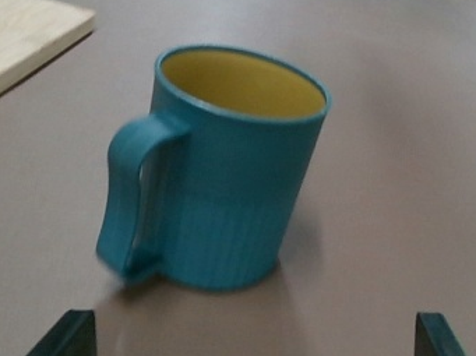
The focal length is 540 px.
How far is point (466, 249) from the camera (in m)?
0.343
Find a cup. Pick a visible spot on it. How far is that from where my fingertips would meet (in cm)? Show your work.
Where the fingertips would meet: at (258, 323), depth ≈ 16.4 cm
Cup: at (225, 175), depth ≈ 22.4 cm
Ahead = object depth - fingertip depth = 22.4 - 16.4 = 6.0 cm
Right of the fingertips ≈ -1.7 cm
Down from the fingertips ≈ -3.9 cm
Distance = √(ahead² + right² + down²) = √(6.0² + (-1.7)² + (-3.9)²) = 7.4 cm
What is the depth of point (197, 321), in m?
0.238
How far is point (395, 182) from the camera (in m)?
0.399
